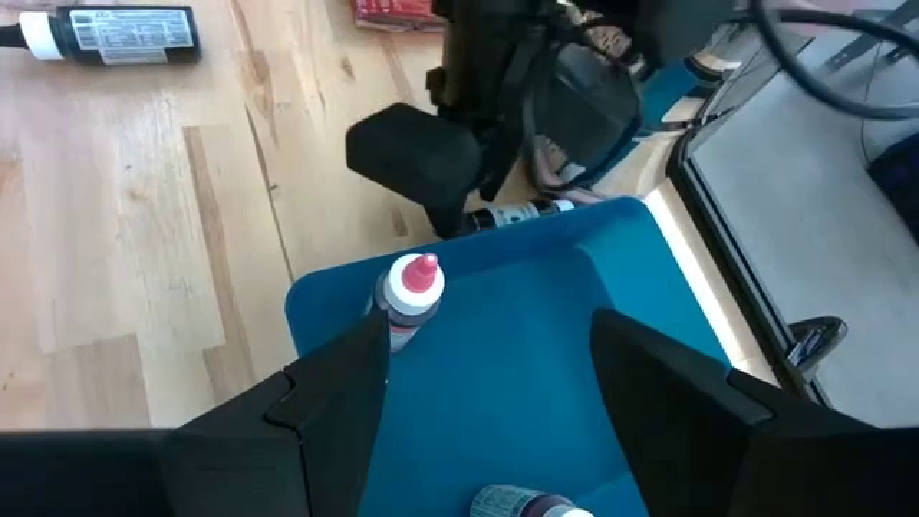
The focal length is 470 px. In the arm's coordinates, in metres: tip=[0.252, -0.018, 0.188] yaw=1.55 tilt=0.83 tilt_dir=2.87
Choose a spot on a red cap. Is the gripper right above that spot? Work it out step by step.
Red cap: at (411, 283)
Spot straight below the gripper: (389, 419)
Gap right in the image ~ -0.006 m (as if seen from straight overhead; perspective puts the point's pixel right of the landing spot)
Gap up in the image ~ 0.051 m
Image right, in the arm's axes = (cos(yaw), sin(yaw)) = (cos(1.55), sin(1.55)) = (0.021, 1.000)
Image up, in the arm's axes = (-sin(yaw), cos(yaw)) = (-1.000, 0.021)
Move = gap right * image right + gap up * image up = -0.006 * (0.021, 1.000) + 0.051 * (-1.000, 0.021) = (-0.051, -0.005) m
Target = tip + move = (0.252, -0.018) + (-0.051, -0.005) = (0.201, -0.023) m
Length of the move = sqrt((-0.051)**2 + (-0.005)**2) = 0.051 m
Lined up (within 0.02 m)? 0.051 >= 0.02, so no
